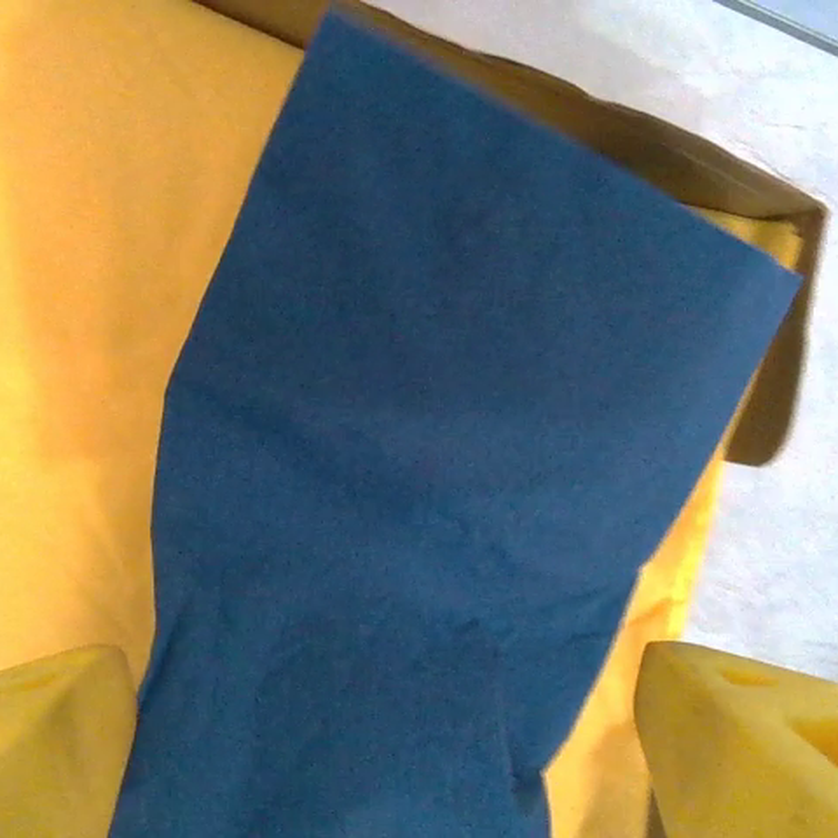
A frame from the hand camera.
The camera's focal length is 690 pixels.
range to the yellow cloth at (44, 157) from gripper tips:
11cm.
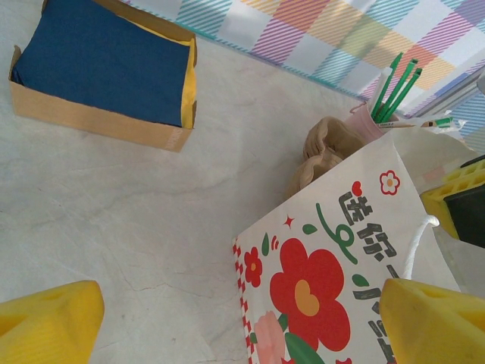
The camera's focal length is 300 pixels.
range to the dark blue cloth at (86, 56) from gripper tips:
42cm.
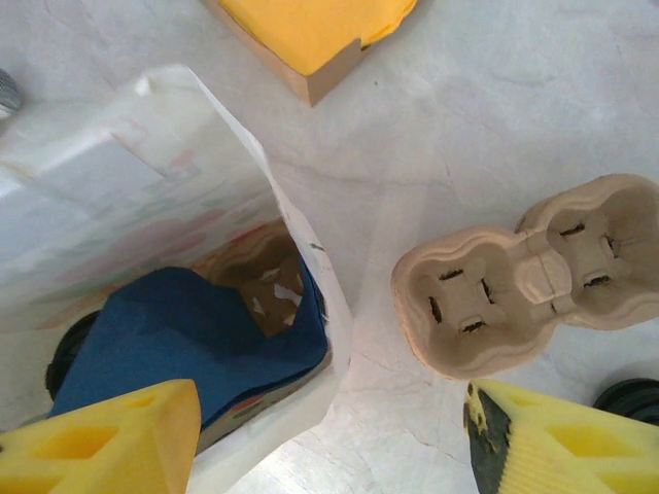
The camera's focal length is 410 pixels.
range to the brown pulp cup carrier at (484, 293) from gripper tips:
27cm.
